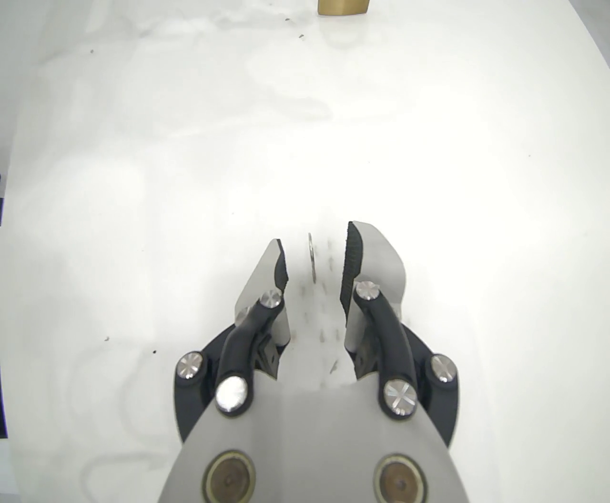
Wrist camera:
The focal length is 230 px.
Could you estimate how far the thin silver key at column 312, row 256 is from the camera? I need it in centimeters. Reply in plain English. The depth of the thin silver key at column 312, row 256 is 15 cm.
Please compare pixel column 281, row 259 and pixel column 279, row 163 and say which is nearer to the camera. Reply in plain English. In the comparison between pixel column 281, row 259 and pixel column 279, row 163, the closer to the camera is pixel column 281, row 259.
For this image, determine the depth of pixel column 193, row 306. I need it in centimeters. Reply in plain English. Pixel column 193, row 306 has a depth from the camera of 14 cm.
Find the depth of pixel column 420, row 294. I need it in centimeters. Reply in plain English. In this image, the depth of pixel column 420, row 294 is roughly 14 cm.
